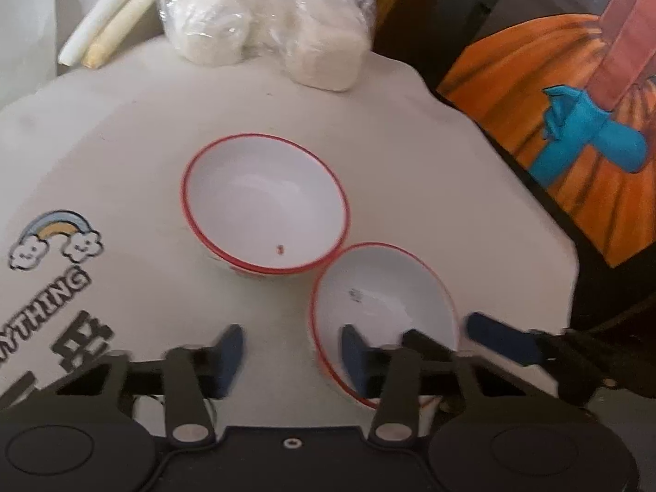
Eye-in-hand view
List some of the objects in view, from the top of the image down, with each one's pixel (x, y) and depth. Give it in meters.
- white bowl with red rim: [262, 204], 0.198 m
- white bowl with red rim: [384, 290], 0.191 m

